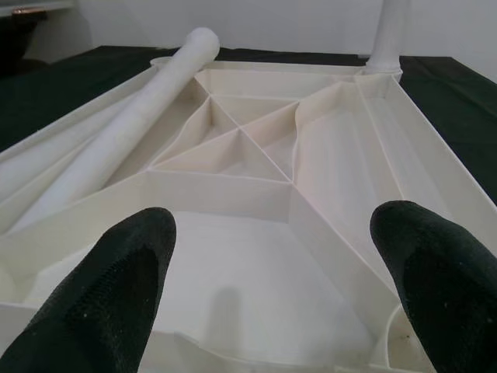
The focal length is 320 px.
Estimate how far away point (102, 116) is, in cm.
30.6
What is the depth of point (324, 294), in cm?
16.2
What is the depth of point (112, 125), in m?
0.252
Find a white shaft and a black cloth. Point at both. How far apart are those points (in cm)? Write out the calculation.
White shaft: at (88, 172), depth ≈ 21.2 cm
Black cloth: at (92, 326), depth ≈ 5.8 cm
Difference in the image plane ≈ 8.6 cm
Depth difference = 21.2 − 5.8 = 15.4 cm
Total distance = √(difference in the image plane² + depth difference²) = √(8.6² + 15.4²) = 17.6 cm
